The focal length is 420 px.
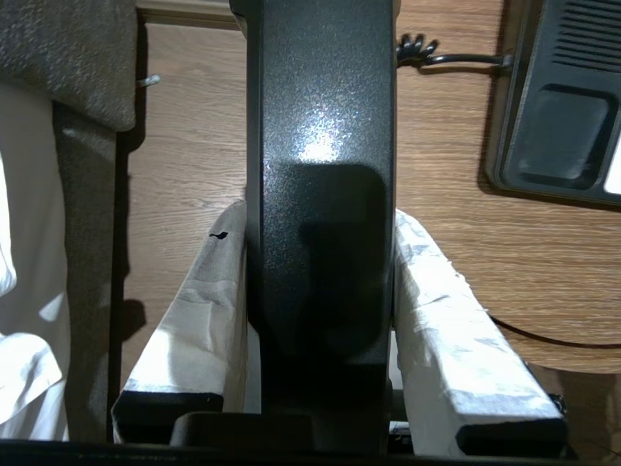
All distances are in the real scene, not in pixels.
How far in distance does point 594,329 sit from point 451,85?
21.1 centimetres

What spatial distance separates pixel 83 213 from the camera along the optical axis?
1.916ft

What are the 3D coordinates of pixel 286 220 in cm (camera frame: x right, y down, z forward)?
(-0.6, -0.3, 9.4)

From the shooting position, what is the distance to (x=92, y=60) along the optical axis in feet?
1.67

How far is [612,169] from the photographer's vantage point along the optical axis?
0.997ft

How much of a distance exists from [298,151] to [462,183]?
9.99 inches

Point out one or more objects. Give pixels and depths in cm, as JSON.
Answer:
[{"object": "black handset", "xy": [318, 162], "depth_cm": 9.4}]

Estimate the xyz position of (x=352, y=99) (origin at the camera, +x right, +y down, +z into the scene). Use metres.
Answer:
(0.009, -0.030, 0.095)

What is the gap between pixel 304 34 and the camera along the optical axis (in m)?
0.09

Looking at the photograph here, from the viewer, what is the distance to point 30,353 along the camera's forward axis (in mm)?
328

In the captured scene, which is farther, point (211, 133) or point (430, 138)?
point (211, 133)

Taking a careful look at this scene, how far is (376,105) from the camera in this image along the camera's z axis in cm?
9.6

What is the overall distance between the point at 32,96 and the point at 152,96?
449 millimetres

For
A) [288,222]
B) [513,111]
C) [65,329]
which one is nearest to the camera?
[288,222]

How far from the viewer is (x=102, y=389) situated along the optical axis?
705 millimetres

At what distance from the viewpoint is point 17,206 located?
398 mm

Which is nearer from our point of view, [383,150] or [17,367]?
[383,150]

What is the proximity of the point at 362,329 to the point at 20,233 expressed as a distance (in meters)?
0.45
